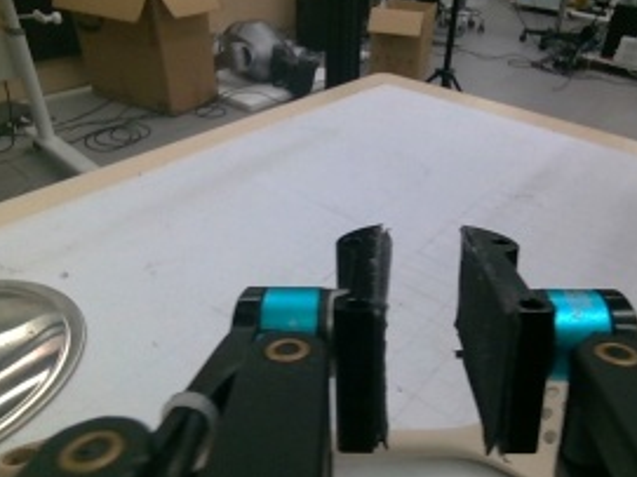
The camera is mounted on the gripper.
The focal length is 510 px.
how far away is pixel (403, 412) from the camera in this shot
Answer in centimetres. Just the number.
26.9
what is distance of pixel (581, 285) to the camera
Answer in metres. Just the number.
0.358
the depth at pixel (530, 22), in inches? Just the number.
171.0
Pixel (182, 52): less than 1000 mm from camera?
no
